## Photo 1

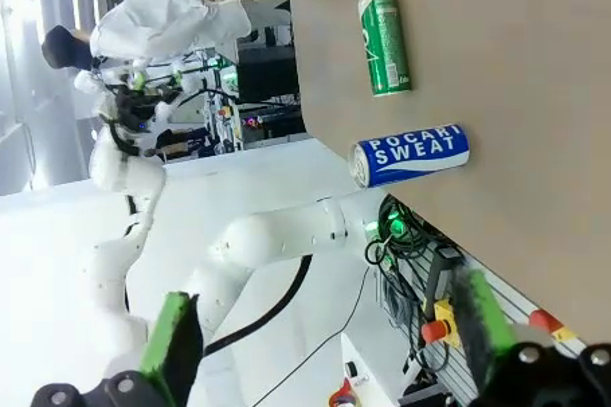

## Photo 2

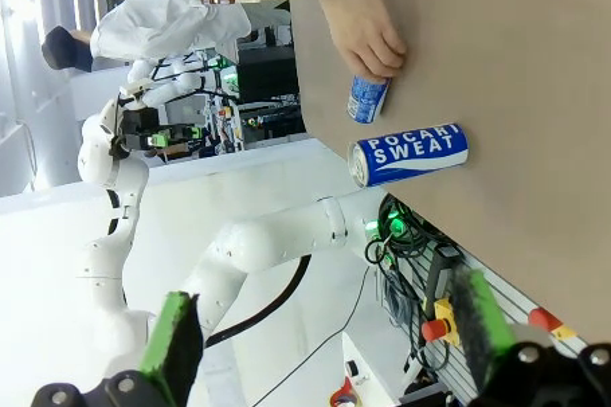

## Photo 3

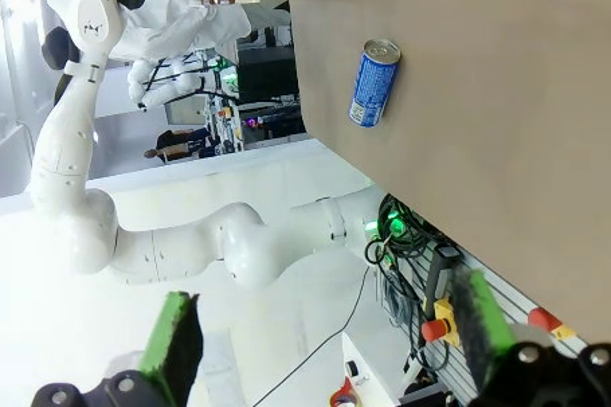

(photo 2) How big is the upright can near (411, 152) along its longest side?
14 centimeters.
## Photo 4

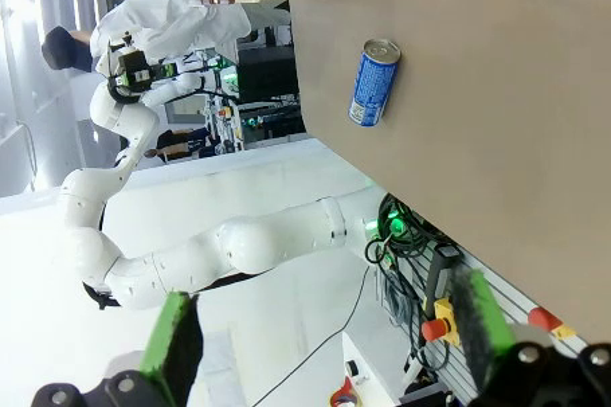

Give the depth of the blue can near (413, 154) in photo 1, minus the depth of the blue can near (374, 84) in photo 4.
-15 centimeters.
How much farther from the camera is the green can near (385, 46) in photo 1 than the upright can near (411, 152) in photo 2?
10 centimeters.
